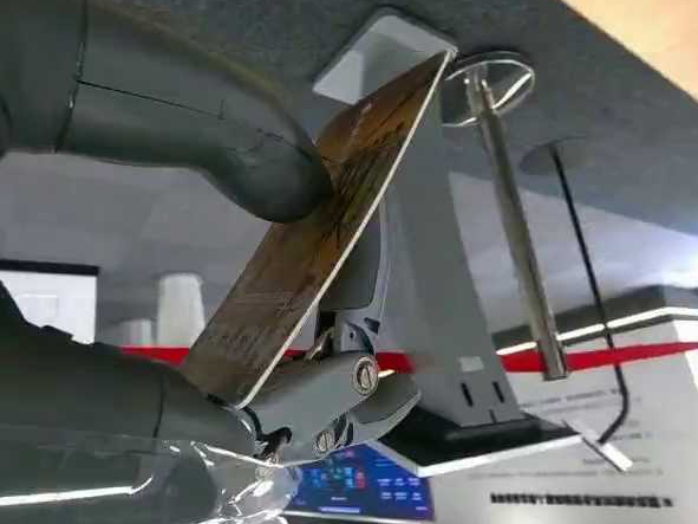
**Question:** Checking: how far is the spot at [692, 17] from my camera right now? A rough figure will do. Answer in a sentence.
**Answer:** It's about 13 in away.

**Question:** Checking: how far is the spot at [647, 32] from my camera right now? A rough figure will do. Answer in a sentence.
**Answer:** It's about 13 in away.

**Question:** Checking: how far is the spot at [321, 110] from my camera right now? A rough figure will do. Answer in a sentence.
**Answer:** It's about 62 in away.

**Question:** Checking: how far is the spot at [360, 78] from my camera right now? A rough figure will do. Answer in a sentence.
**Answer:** It's about 56 in away.

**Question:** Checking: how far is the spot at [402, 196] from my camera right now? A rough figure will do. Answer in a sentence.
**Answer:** It's about 44 in away.

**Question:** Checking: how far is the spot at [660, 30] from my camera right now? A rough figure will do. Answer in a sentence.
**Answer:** It's about 13 in away.

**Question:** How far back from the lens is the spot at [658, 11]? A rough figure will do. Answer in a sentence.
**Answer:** It's roughly 12 in from the lens.

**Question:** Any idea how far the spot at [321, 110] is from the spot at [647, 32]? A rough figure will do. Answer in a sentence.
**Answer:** That's roughly 52 in.

